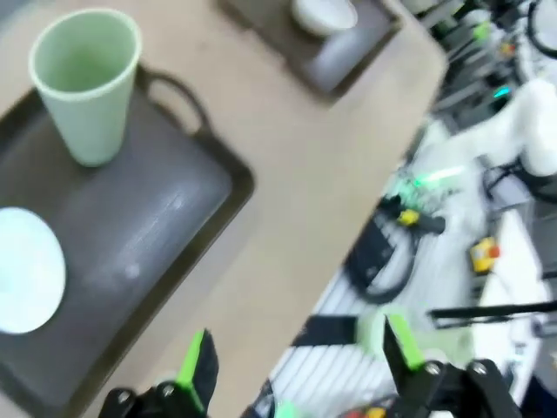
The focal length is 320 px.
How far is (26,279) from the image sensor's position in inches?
8.37

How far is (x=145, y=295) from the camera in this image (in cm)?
31.1

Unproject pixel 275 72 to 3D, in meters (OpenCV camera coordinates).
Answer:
(0.005, -0.237, 0.486)

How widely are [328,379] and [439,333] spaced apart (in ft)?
0.830

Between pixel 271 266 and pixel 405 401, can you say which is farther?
pixel 271 266

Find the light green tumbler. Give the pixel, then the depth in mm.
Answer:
(86, 83), 257 mm

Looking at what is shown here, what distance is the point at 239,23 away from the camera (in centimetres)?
46.5

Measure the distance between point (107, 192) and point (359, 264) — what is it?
18.10 inches

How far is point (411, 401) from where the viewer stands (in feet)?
0.250

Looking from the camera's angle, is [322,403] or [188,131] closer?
[188,131]

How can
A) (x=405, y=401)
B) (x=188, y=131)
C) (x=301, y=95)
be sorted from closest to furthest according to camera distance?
(x=405, y=401)
(x=188, y=131)
(x=301, y=95)

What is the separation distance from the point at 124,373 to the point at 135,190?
0.670ft

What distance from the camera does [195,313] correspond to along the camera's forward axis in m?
0.351

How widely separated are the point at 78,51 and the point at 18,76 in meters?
0.155

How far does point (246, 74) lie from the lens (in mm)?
456

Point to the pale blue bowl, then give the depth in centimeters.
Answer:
(25, 270), 21.3 centimeters

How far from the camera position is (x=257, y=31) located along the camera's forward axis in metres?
0.481

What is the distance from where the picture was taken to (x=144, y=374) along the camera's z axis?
30.0 centimetres

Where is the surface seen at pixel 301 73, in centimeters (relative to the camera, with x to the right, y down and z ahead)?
(5.1, -25.0, 51.7)
